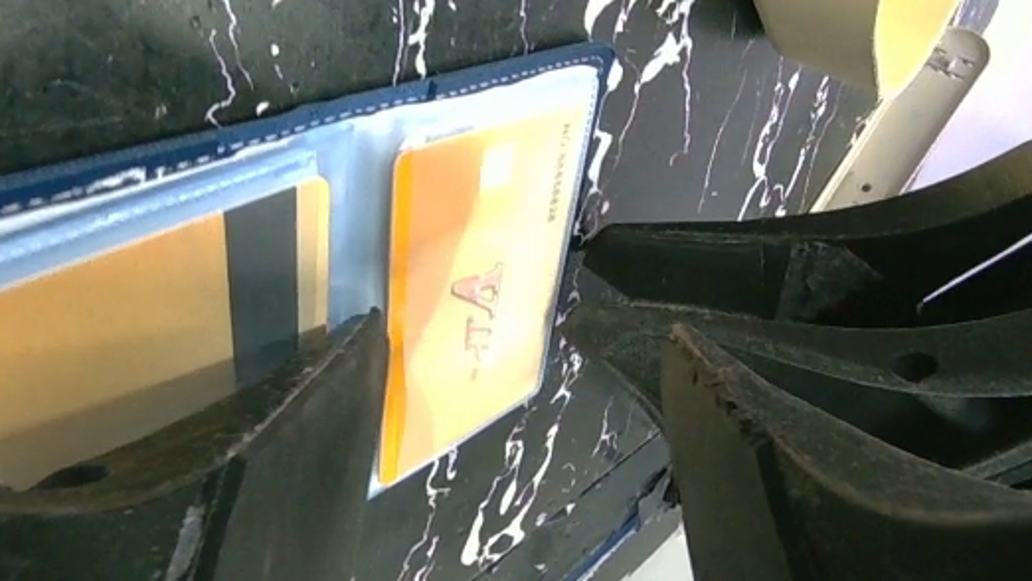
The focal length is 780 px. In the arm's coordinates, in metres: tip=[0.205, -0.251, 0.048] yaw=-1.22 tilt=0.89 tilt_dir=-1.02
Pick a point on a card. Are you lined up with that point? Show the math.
Card: pixel (485, 198)
Where the gripper would land if lowered vertically: (437, 280)
Offset right in the picture ~ 0.015 m
Offset up in the picture ~ 0.012 m
Picture right, in the arm's axes = (cos(yaw), sin(yaw)) = (cos(-1.22), sin(-1.22)) = (0.344, -0.939)
Picture up, in the arm's axes = (-sin(yaw), cos(yaw)) = (0.939, 0.344)
Move = offset right * picture right + offset up * picture up = 0.015 * (0.344, -0.939) + 0.012 * (0.939, 0.344) = (0.016, -0.010) m
Goal = tip + move = (0.205, -0.251) + (0.016, -0.010) = (0.221, -0.261) m
Length of the move = sqrt(0.016**2 + (-0.010)**2) = 0.019 m
Lined up (within 0.02 m)? 0.019 < 0.02, so yes
